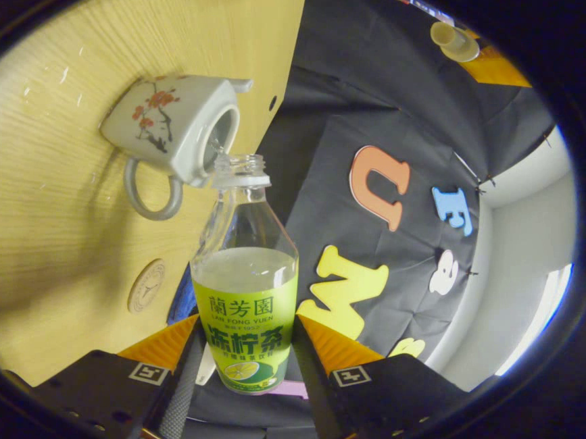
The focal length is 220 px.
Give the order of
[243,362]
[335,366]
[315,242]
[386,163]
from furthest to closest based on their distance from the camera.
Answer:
[386,163]
[315,242]
[243,362]
[335,366]

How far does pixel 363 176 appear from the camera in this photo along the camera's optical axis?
780 mm

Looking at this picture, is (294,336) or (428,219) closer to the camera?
(294,336)

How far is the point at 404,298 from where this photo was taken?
2.527 ft

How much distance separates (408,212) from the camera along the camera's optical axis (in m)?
0.83

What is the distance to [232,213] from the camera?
0.326 ft

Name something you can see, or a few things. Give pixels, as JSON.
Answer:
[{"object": "clear water bottle", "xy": [244, 278]}, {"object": "round coaster", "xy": [147, 286]}, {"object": "white flowered teapot", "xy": [169, 126]}]

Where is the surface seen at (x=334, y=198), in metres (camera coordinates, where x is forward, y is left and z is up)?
(0.723, -0.143, 0.081)

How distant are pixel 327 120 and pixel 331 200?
1.241ft

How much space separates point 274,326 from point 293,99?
2.976ft

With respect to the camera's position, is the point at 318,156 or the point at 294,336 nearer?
the point at 294,336

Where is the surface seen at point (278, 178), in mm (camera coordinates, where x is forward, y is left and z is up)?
(678, 42, 147)

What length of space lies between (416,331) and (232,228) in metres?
1.11

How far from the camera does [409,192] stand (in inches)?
33.49

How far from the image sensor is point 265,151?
2.236ft

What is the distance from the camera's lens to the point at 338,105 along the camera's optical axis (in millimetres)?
823

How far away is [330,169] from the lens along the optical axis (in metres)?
0.74

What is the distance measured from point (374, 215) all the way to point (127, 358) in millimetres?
811
